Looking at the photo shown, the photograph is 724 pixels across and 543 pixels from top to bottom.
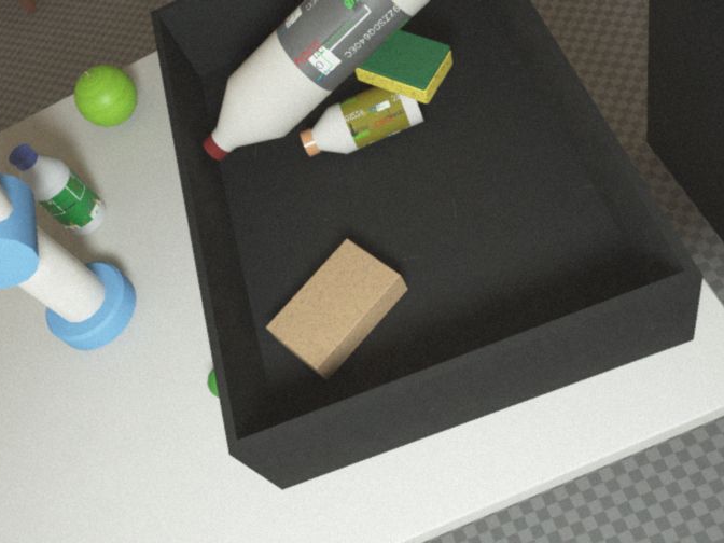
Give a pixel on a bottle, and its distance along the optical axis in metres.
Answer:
[59, 190], 0.922 metres

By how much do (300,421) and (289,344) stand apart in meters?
0.149

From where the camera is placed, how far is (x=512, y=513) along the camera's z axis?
1.438 metres

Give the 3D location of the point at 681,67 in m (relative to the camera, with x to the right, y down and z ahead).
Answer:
(0.555, -0.355, 1.390)

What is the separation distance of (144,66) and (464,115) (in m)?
0.497

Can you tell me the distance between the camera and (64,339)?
87.6cm

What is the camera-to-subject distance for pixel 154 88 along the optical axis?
108.8 cm

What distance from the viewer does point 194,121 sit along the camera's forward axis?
93.7 cm

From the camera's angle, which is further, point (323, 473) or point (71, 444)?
point (71, 444)

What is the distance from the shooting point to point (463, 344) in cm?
76.3

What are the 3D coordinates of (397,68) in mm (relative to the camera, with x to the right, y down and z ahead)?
(37, -218, 844)

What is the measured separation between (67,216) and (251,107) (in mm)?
296

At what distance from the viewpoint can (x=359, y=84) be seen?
971 millimetres

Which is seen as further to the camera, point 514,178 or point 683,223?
point 683,223

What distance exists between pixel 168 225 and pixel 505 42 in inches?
18.14

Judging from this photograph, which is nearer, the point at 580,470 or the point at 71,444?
the point at 580,470

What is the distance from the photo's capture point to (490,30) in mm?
950

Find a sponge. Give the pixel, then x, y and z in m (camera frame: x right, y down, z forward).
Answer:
(407,66), at (0.049, -0.220, 0.842)

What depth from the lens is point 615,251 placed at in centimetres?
76.4

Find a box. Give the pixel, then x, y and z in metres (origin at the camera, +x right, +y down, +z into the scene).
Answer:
(337,308), at (-0.025, 0.037, 0.786)
